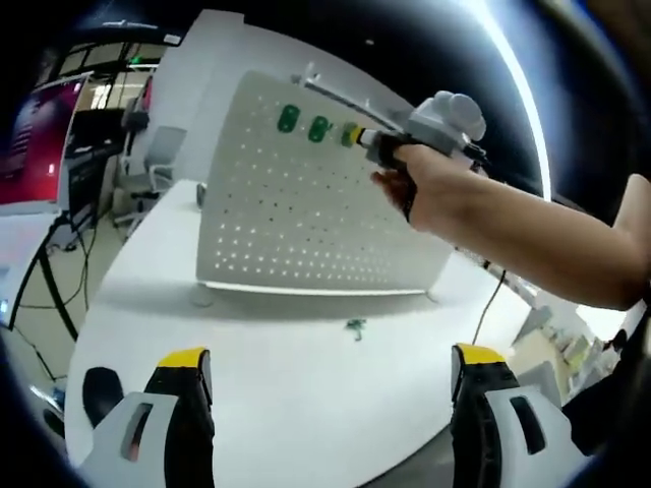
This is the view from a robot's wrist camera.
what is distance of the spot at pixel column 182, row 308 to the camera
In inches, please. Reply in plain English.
From the lens, the spot at pixel column 182, row 308 is about 11 inches away.
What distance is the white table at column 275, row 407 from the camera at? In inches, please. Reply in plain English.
Judging by eye, the white table at column 275, row 407 is 8 inches from the camera.
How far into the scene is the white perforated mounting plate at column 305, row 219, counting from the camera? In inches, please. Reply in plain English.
In camera coordinates, the white perforated mounting plate at column 305, row 219 has a depth of 15 inches.
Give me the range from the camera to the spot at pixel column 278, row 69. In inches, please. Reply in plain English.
The distance from the camera to the spot at pixel column 278, row 69 is 76 inches.
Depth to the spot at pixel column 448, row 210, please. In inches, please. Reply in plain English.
Looking through the camera, the spot at pixel column 448, row 210 is about 6 inches away.
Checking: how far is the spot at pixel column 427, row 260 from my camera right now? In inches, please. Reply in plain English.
The spot at pixel column 427, row 260 has a depth from the camera of 24 inches.
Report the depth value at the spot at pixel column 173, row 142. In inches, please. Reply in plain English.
In camera coordinates, the spot at pixel column 173, row 142 has a depth of 55 inches.
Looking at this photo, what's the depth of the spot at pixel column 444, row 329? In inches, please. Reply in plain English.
The spot at pixel column 444, row 329 appears at a camera distance of 20 inches.
